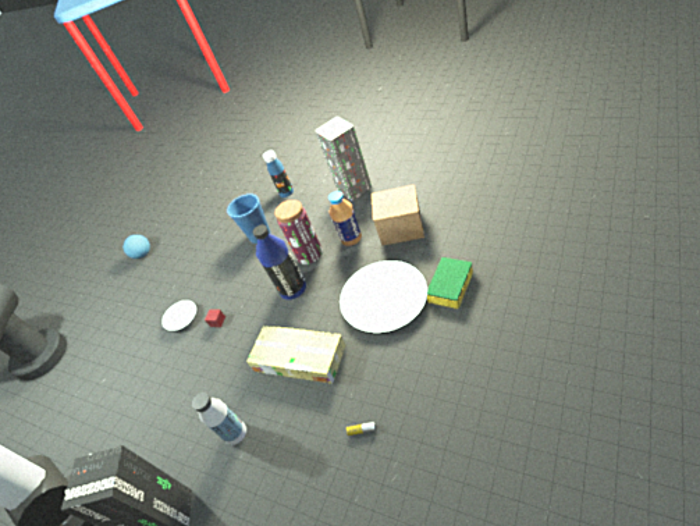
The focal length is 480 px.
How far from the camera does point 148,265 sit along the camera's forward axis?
1.323 m

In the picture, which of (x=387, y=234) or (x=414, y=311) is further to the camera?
(x=387, y=234)

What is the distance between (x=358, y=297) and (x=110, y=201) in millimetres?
1038

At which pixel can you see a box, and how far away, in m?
(128, 497), 0.693 m

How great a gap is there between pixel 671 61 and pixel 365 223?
97.0 cm

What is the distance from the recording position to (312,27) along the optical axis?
2180 mm

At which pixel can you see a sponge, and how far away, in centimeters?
(450, 283), 96.3 centimeters

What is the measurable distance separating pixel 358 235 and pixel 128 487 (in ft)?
2.247

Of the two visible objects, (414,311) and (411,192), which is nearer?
(414,311)

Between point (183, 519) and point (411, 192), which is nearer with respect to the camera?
point (183, 519)

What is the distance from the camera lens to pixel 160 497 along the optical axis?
0.764m

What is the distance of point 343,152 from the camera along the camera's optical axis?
3.833 feet

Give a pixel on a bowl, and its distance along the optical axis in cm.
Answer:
(178, 315), 115.4 cm

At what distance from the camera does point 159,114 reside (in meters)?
1.977

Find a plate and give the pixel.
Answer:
[383,297]

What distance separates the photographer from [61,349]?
1169mm

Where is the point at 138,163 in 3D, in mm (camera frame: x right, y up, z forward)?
(-763, 361, 1738)

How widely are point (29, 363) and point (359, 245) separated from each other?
32.22 inches

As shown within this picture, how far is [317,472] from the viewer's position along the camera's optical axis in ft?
2.679

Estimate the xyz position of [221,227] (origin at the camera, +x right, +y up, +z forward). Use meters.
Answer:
(-0.358, 0.101, 1.347)

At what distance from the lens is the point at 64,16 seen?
1.604m
